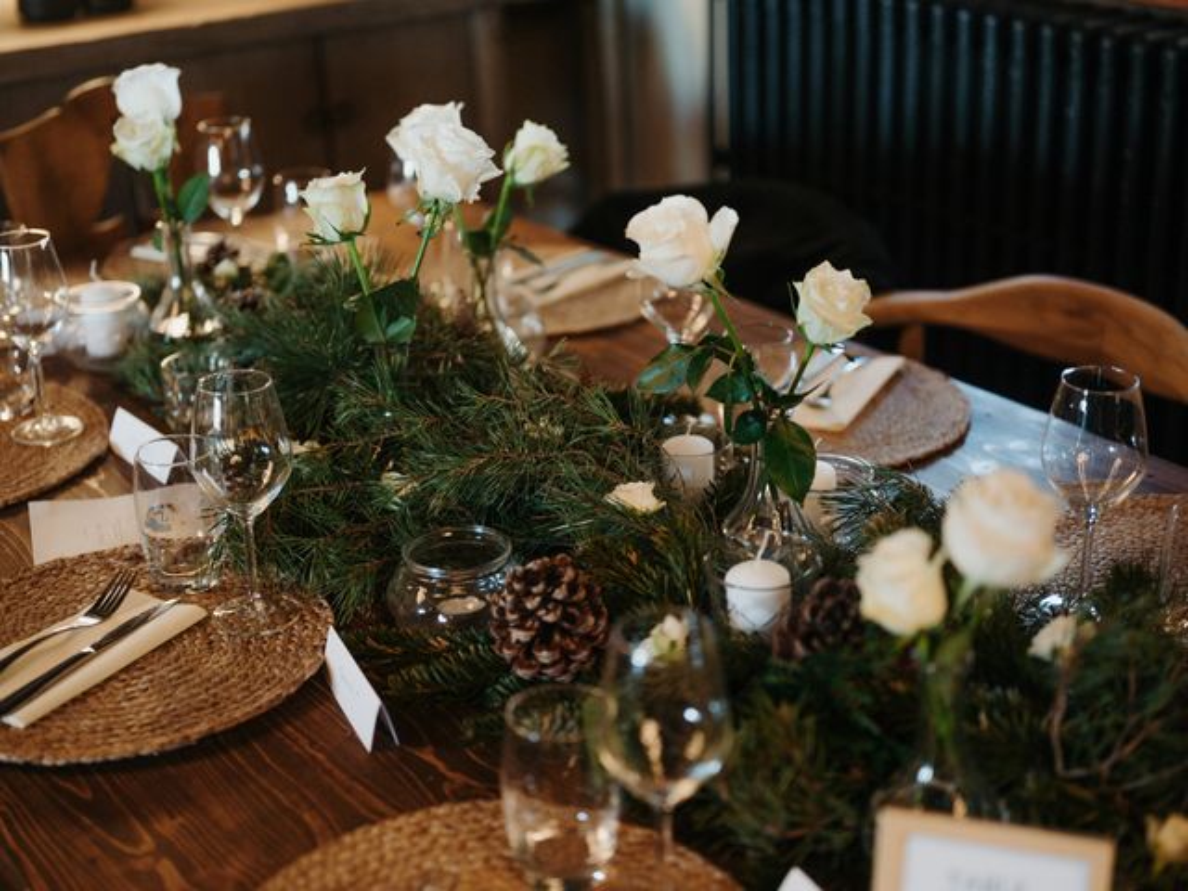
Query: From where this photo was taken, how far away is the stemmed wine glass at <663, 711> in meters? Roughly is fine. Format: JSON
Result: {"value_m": 1.6}
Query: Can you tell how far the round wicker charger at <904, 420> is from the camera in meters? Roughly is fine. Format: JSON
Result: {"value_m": 2.5}
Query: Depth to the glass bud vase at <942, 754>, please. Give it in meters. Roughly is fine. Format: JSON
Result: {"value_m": 1.6}
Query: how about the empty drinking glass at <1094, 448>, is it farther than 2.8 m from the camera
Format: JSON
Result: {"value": false}
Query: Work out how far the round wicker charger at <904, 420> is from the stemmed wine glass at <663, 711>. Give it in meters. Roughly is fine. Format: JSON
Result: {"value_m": 1.0}
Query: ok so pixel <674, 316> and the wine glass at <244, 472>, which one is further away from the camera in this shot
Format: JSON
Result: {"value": "pixel <674, 316>"}
